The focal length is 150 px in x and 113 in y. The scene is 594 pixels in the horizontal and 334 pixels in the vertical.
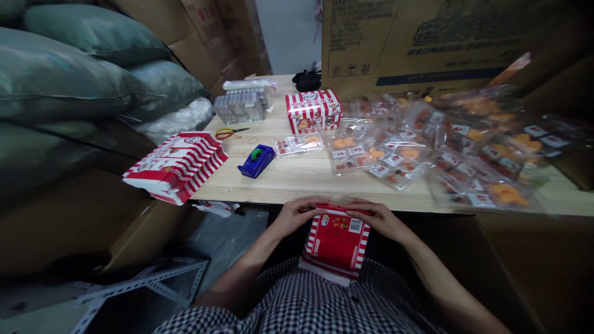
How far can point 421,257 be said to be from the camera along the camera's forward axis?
260 mm

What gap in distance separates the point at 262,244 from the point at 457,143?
24.83 inches

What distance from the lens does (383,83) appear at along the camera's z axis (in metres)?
0.611

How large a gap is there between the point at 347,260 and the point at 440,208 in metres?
0.315

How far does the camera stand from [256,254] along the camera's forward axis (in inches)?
11.69

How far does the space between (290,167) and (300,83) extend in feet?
2.255

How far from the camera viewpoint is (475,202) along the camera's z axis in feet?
1.265

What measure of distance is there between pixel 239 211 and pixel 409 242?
1.053 m

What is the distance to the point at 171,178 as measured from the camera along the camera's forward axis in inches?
16.04

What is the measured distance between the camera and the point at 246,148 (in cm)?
62.3

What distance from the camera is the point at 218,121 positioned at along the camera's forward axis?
2.417ft

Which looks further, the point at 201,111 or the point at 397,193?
the point at 201,111

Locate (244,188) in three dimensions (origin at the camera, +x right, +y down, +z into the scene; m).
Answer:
(-0.193, 0.105, 0.501)

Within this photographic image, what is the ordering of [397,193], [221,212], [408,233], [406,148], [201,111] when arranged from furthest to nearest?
[201,111] > [221,212] > [406,148] > [397,193] > [408,233]

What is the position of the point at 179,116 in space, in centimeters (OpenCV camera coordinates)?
(-66.4, -36.3, 80.2)

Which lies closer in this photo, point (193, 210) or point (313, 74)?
point (313, 74)

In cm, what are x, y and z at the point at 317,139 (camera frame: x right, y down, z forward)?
(6.9, -14.5, 59.4)

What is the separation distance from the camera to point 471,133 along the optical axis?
19.29 inches

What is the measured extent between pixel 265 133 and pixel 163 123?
1.837 ft

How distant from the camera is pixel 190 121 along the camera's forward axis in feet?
2.745

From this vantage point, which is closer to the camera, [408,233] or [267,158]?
[408,233]

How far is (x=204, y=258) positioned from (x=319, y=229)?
111.4 centimetres

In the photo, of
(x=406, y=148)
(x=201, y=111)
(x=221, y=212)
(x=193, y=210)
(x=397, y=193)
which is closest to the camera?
(x=397, y=193)
